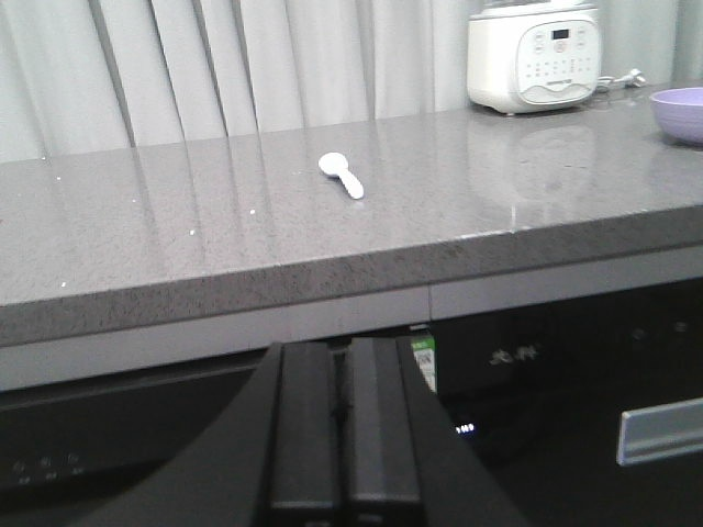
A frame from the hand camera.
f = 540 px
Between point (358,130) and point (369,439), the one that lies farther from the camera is point (358,130).
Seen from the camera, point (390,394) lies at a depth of 0.096m.
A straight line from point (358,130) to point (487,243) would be 0.560m long.
